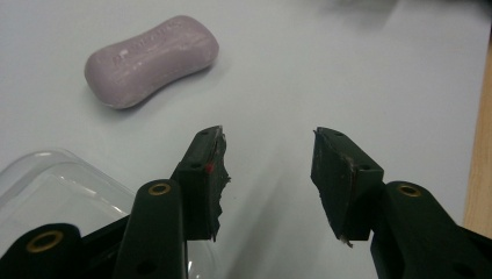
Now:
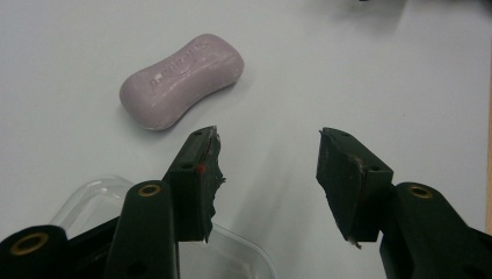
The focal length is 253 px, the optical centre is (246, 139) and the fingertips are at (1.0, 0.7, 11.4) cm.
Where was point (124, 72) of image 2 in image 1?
[90, 47]
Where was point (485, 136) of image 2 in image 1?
[473, 137]
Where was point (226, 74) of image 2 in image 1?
[197, 57]
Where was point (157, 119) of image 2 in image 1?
[117, 95]
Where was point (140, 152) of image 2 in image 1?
[101, 131]
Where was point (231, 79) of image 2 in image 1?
[203, 62]
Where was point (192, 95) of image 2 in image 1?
[158, 75]
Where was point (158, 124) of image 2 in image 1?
[118, 102]
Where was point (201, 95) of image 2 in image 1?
[171, 77]
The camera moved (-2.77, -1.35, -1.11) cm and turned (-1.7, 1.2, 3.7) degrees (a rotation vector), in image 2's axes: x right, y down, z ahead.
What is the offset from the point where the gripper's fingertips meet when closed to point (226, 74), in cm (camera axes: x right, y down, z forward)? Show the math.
Same point in image 1: (197, 57)
Lens distortion: small
Without the rotation = (197, 57) rotated by (1.7, -1.2, -3.7) degrees = (185, 52)
Disparity in x = 185 - 226 = -41 px
Pixels from centre = 185 - 246 = -61 px
Depth = (focal length * move right - pixels from centre * move ahead) / disparity = (253 * (-2.77) - (-61) * (-1.11)) / (-41) = (-700.81 - 67.71) / (-41) = -768.52 / (-41) = 18.7 cm
Right of the camera = (x - centre x) * depth / focal length = (226 - 246) * 18.7 / 253 = -1.5 cm
Down from the camera = (y - centre y) * depth / focal length = (74 - 139) * 18.7 / 253 = -4.8 cm
From the fingertips = (right, down, depth) - fingertips = (-1.5, -4.8, 18.7) - (1.0, 0.7, 11.4) = (-2.5, -5.5, 7.3) cm
If I closed now, would that point be between the fingertips? no
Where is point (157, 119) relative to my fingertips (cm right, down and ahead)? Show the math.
Same point in image 1: (117, 95)
Lens distortion: small
Without the rotation = (117, 95) rotated by (1.7, -1.2, -3.7) degrees = (107, 95)
Disparity in x = 107 - 157 = -50 px
Pixels from centre = 107 - 246 = -139 px
Depth = (focal length * move right - pixels from centre * move ahead) / disparity = (253 * (-2.77) - (-139) * (-1.11)) / (-50) = (-700.81 - 154.29) / (-50) = -855.1 / (-50) = 17.1 cm
Right of the camera = (x - centre x) * depth / focal length = (157 - 246) * 17.1 / 253 = -6.0 cm
Down from the camera = (y - centre y) * depth / focal length = (119 - 139) * 17.1 / 253 = -1.4 cm
From the fingertips = (right, down, depth) - fingertips = (-6.0, -1.4, 17.1) - (1.0, 0.7, 11.4) = (-7.0, -2.1, 5.7) cm
If I closed now, would that point be between the fingertips? no
